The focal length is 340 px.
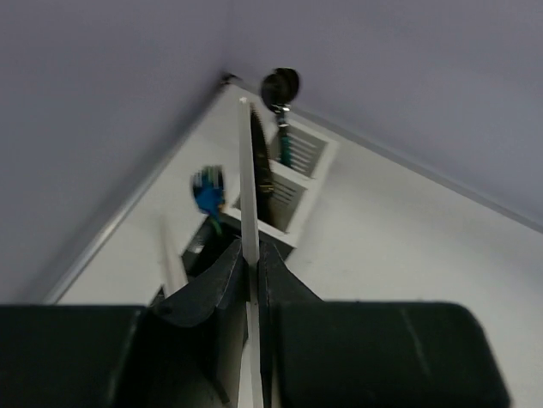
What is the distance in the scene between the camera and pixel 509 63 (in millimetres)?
490

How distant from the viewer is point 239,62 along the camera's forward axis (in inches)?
27.02

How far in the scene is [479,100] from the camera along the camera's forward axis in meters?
0.548

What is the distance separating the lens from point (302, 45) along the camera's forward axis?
2.005 feet

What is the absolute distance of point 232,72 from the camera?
0.694 metres

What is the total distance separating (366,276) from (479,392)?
52.3 centimetres

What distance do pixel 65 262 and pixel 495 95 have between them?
69.1cm

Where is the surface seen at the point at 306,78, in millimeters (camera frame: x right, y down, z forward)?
(69, -246, 664)

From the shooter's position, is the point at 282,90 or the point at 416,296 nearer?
the point at 282,90

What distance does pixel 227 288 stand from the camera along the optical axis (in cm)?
9.2

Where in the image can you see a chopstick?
(247, 186)

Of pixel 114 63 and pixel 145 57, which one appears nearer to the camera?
pixel 114 63

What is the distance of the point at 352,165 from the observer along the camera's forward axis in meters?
0.633

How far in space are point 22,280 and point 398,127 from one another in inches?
25.72

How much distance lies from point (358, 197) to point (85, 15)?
467 mm

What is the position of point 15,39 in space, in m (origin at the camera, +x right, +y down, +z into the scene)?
(-0.203, -0.131, 0.263)

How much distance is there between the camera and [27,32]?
0.269 m

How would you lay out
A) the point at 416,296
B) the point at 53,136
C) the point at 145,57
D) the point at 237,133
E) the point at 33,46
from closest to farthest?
1. the point at 33,46
2. the point at 53,136
3. the point at 145,57
4. the point at 416,296
5. the point at 237,133
